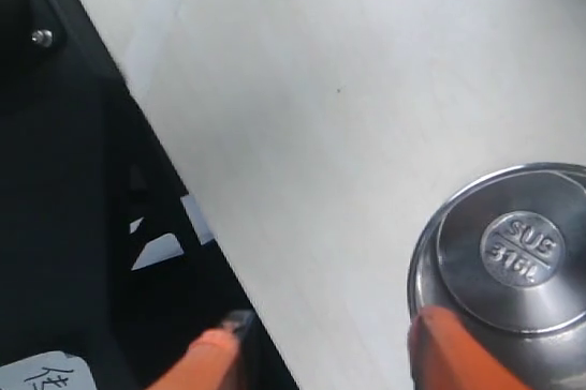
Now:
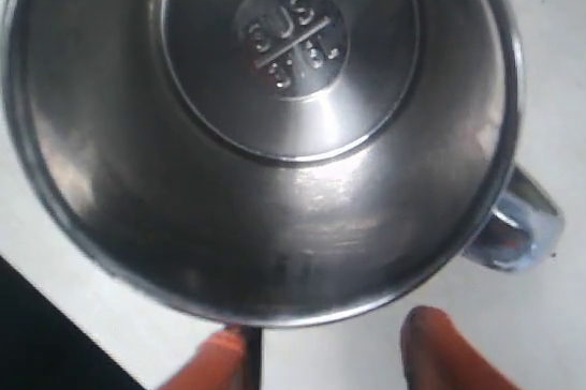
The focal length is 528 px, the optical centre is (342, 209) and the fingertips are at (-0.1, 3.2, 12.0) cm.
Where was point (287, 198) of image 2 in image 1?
[524, 359]
